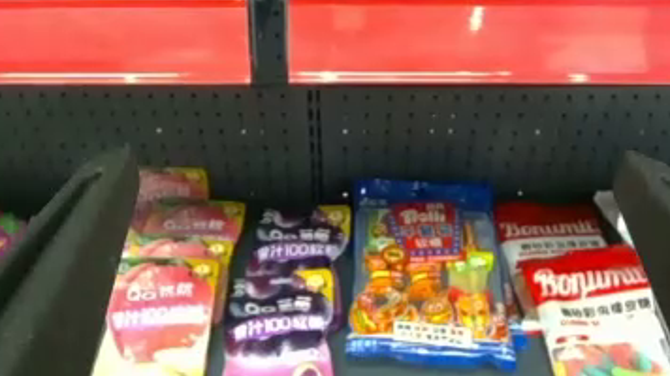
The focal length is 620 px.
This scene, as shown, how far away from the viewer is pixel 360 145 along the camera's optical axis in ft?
2.34

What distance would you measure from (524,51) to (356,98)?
1.278ft

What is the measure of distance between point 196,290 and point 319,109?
235mm

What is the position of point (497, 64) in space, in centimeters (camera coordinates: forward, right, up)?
(28.5, 7.6, 5.7)

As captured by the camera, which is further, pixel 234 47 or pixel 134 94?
pixel 134 94

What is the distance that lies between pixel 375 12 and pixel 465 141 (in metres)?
0.45

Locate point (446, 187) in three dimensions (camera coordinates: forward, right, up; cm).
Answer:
(72.4, 13.3, 0.0)

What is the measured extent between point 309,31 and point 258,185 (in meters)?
0.48

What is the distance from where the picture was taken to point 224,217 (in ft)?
2.34

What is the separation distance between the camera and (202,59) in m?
0.29

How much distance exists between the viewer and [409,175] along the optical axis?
0.74 meters

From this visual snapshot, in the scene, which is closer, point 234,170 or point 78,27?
point 78,27

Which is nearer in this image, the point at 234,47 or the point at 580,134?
the point at 234,47

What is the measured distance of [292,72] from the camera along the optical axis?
0.29 meters

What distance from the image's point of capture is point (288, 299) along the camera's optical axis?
2.080ft

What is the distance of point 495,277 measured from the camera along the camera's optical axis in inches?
25.04

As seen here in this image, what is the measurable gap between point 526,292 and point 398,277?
0.13m

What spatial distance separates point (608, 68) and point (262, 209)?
0.51 meters

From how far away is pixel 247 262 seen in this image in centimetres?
67.8

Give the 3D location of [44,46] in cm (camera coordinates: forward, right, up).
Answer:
(29.3, -13.9, 6.8)

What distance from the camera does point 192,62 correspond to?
0.29 metres
